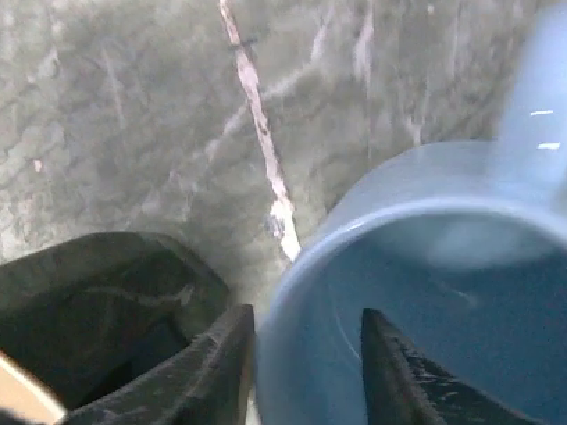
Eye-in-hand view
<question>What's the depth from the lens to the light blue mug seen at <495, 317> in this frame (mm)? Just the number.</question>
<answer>178</answer>
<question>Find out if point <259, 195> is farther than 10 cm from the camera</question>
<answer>Yes.</answer>
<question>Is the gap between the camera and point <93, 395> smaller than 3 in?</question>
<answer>No.</answer>
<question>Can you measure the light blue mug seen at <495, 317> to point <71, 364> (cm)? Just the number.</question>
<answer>13.2</answer>
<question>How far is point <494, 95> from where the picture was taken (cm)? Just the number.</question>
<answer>18.0</answer>
